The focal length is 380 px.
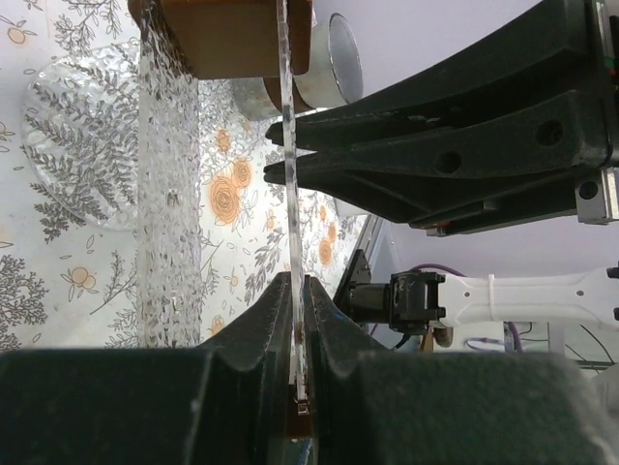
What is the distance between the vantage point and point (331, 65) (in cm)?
31.6

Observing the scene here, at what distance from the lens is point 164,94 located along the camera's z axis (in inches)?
6.52

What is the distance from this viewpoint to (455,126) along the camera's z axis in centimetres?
15.3

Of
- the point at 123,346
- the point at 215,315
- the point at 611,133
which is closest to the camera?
the point at 611,133

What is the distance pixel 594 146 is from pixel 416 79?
0.067 meters

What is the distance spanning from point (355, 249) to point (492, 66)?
1.722ft

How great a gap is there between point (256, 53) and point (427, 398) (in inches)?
7.70

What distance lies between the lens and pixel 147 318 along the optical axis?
0.137 m

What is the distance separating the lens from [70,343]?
222 mm

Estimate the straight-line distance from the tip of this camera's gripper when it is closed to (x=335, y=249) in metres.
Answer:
0.427

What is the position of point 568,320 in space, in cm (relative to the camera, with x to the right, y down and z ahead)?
(30.4, 9.6, 42.8)

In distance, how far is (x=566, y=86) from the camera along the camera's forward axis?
12.4 centimetres

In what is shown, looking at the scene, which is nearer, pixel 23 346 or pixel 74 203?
pixel 23 346

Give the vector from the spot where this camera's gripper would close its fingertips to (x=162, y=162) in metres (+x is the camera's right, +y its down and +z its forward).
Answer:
(-0.058, -0.049, 0.010)

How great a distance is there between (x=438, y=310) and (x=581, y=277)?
0.164 meters

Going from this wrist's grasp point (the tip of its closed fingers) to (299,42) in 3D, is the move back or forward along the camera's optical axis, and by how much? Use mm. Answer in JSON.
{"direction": "forward", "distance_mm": 33}

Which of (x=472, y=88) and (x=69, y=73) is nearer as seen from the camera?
(x=472, y=88)

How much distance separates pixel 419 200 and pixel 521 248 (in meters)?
0.684

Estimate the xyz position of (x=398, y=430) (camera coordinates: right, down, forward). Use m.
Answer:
(0.008, 0.017, 0.033)

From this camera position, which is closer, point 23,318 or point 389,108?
point 389,108

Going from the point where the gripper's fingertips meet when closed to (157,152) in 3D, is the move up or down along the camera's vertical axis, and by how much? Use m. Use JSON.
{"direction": "up", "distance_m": 0.052}

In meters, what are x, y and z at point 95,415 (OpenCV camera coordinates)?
(-0.017, 0.014, 0.030)

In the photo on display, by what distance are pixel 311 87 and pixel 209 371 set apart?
13.19 inches

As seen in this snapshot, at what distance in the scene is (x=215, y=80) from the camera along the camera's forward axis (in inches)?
13.91

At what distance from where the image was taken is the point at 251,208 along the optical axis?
1.293ft

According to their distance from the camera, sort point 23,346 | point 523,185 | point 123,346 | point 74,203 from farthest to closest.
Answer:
point 123,346 > point 74,203 > point 23,346 > point 523,185

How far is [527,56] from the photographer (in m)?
0.123
